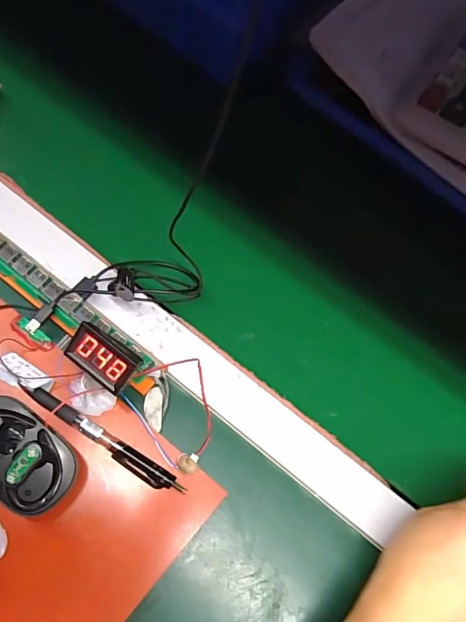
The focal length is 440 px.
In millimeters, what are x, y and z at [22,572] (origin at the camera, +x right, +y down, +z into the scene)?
(-145, 182, 258)

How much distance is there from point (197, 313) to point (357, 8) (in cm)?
29.7

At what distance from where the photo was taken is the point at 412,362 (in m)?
0.393

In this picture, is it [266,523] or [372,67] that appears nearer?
[266,523]

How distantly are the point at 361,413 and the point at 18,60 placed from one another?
47.7 cm

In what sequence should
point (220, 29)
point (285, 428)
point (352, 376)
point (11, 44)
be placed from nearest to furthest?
point (285, 428), point (352, 376), point (220, 29), point (11, 44)

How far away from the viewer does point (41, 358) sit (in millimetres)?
330

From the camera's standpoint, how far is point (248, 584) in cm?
29.5

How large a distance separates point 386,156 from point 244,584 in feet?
1.250

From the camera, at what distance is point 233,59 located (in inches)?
18.64

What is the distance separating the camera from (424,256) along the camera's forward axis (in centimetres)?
48.2

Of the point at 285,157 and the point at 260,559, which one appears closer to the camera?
the point at 260,559

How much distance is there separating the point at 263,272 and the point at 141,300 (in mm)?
112

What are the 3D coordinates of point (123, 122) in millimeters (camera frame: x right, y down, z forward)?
(-112, -173, 470)

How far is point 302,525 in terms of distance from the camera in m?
0.315

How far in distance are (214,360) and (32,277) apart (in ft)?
0.536

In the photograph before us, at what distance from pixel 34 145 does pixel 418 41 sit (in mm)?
350

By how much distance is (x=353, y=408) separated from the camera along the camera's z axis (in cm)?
37.7

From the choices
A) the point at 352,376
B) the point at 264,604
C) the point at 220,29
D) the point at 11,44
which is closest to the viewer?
the point at 264,604

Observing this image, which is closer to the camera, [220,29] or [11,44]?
[220,29]

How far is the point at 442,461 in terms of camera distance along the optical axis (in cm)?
36.8

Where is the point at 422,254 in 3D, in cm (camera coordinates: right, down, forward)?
(17.5, -4.2, 48.2)

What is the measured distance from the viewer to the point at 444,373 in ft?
1.286
